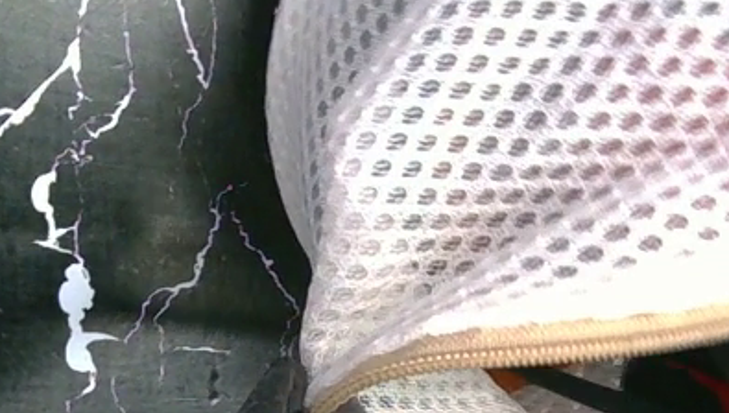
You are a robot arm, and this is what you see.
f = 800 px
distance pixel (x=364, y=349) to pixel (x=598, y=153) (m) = 0.047
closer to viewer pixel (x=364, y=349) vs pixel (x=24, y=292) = pixel (x=364, y=349)
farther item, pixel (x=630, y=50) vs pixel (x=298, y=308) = pixel (x=298, y=308)
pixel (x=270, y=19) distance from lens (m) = 0.206
